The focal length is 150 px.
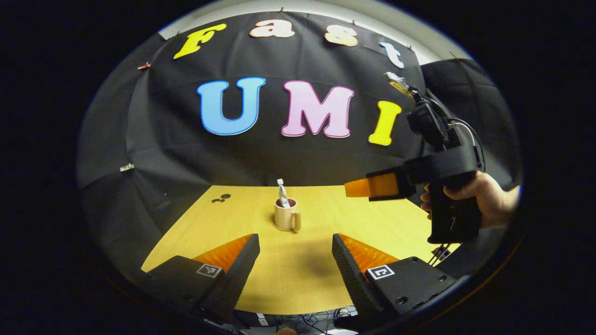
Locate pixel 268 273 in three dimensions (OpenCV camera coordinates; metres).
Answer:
(-0.074, 0.286, 0.280)

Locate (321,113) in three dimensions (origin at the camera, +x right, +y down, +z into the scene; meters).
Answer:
(0.117, -0.328, 0.684)

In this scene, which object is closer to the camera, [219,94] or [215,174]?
[219,94]

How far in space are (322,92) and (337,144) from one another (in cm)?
31.9

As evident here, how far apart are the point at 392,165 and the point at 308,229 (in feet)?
2.381

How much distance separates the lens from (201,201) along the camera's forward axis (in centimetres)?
58.3

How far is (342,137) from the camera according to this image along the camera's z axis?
2.423 feet

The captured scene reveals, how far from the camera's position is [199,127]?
636 millimetres

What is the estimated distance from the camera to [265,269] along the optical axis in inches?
11.55

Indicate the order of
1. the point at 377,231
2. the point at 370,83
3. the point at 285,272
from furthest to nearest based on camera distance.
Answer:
1. the point at 370,83
2. the point at 377,231
3. the point at 285,272

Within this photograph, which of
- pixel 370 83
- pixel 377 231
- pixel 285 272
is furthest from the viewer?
pixel 370 83

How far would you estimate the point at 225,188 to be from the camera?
0.764 m

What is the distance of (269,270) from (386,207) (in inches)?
24.28

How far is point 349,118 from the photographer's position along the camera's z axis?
2.308 ft

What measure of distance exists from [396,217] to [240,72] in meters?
1.088

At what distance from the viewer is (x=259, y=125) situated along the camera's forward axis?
0.678 meters

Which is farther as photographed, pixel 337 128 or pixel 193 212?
pixel 337 128

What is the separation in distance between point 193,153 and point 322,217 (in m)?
0.751

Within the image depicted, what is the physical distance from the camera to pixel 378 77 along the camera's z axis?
614 mm

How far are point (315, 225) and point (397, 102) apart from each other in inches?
35.75

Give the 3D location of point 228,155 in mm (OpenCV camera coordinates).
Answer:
(-365, -94, 719)

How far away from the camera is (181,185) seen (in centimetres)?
66.6
